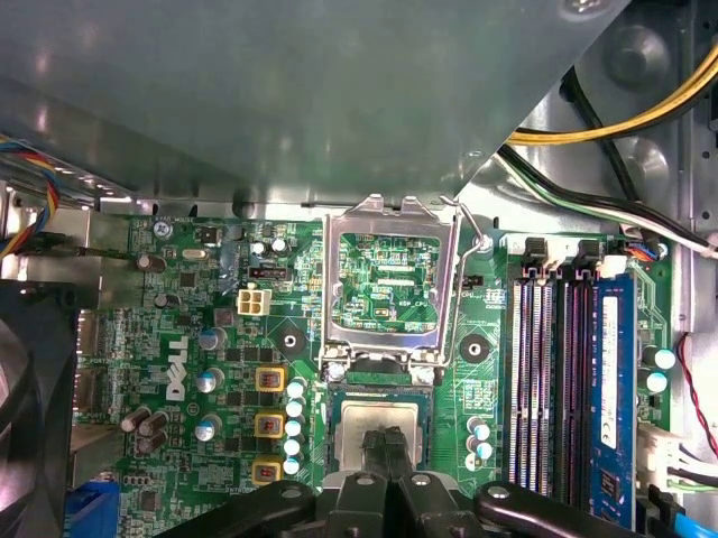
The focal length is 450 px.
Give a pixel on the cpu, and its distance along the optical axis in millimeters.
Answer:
(359, 427), 174 millimeters

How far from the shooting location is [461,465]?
0.18 metres

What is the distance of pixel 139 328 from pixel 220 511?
11.4cm

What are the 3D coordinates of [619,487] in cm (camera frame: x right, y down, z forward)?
(8.9, 7.3, 15.0)

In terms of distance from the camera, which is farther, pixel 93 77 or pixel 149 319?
pixel 149 319

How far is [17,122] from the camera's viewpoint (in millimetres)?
110

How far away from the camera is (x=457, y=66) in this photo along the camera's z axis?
0.07 m

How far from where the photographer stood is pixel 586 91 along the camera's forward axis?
0.646 ft

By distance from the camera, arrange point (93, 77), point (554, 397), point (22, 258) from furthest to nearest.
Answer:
point (554, 397) → point (22, 258) → point (93, 77)

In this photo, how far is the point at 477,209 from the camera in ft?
0.64

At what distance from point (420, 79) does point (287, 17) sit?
0.03 meters

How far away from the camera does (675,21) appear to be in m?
0.20

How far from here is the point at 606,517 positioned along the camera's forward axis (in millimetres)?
158

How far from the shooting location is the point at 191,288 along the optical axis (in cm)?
18.5

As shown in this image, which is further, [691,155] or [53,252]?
[691,155]

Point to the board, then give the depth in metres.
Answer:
[201, 291], 0.185 metres

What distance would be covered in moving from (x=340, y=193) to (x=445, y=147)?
6.4 cm

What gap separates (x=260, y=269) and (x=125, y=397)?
0.258ft

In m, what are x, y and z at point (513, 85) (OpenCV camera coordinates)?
(0.028, -0.034, 0.080)
